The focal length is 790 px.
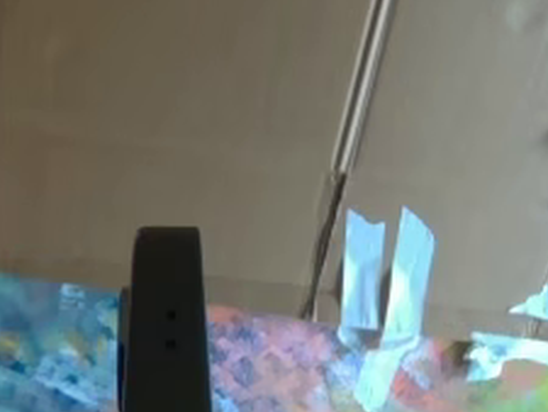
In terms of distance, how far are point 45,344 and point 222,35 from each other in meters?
0.51

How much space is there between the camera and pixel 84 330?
3.580 feet

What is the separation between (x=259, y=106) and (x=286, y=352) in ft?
1.20

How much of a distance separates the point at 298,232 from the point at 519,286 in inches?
12.24

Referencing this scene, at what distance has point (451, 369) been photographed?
1157 millimetres

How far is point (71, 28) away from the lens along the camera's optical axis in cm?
90.3

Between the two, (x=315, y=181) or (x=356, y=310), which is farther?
(x=356, y=310)

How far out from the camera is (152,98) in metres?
0.95

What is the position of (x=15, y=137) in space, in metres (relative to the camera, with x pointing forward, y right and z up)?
(0.951, -0.321, 0.085)

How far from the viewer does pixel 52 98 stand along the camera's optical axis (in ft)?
3.07

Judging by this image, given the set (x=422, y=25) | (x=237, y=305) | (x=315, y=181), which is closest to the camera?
(x=422, y=25)

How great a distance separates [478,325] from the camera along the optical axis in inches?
44.27

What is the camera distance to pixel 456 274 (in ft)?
3.56

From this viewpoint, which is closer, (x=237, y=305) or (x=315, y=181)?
(x=315, y=181)

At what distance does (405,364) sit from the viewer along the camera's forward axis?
3.766ft

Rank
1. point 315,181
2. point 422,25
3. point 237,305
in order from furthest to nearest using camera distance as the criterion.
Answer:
point 237,305, point 315,181, point 422,25

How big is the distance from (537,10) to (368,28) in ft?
0.62

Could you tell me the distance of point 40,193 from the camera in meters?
0.99

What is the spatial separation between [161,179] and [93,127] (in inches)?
4.24

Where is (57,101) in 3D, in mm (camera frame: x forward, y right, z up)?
(937, -264, 127)

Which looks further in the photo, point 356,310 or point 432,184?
point 356,310

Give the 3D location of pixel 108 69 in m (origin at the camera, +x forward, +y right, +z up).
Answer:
(0.928, -0.199, 0.162)

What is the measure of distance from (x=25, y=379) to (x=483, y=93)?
29.08 inches
